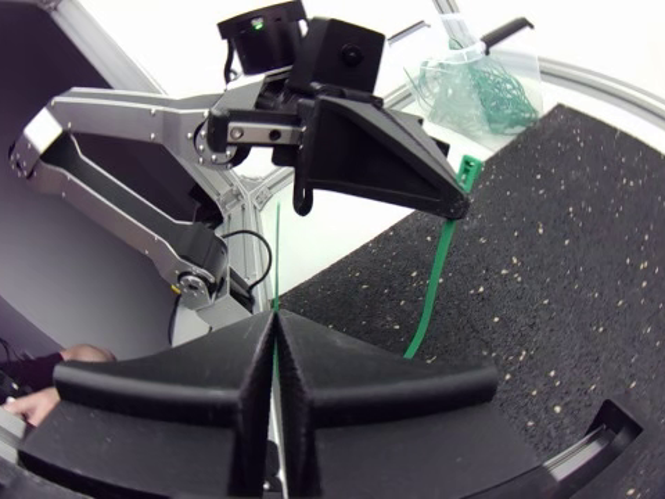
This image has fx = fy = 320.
- Is the distance from the camera to the point at 244,284 smaller than the distance from the camera to the point at 359,104? True or false?
- False.
- Is the distance from the camera to the point at 252,280 smaller than the distance from the camera to the point at 334,164? True or false?
- False.
- Is the distance from the camera to the bin at 474,76 smaller than the distance from the camera to the point at 452,18? True or false?
- True.
- Distance from camera to the point at 57,13: does it exceed 10 inches? True or false?
- True.
